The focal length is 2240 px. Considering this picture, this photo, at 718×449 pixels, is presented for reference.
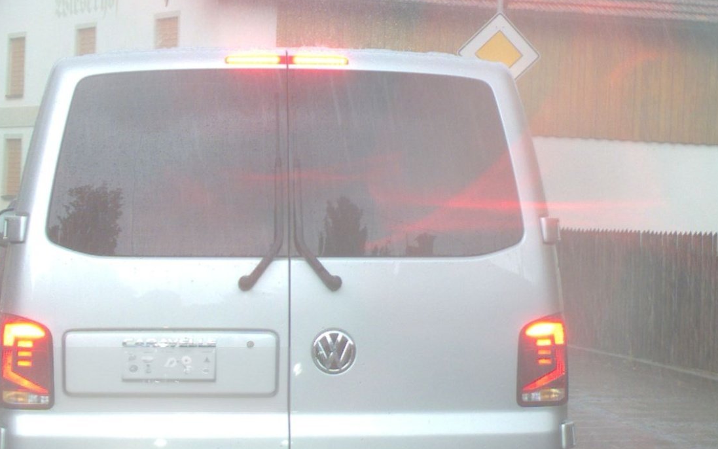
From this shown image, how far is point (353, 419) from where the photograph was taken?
6.71 meters

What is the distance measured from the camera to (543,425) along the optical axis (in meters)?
6.74

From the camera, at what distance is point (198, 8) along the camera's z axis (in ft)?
130

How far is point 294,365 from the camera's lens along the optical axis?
6.62 metres

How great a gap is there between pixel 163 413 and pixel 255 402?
276 millimetres

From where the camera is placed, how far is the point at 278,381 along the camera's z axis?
673 centimetres

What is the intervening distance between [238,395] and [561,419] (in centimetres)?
97

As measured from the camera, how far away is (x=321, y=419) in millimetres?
6672

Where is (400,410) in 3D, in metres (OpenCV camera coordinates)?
(0.12, 0.55, 6.71)

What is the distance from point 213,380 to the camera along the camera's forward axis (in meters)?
6.68

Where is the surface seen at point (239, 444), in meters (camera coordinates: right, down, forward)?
(-0.35, 0.65, 6.67)

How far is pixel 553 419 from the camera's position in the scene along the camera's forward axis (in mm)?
6756

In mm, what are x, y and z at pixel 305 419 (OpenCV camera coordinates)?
(-161, 577, 6694)

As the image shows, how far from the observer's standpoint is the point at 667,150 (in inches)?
1621
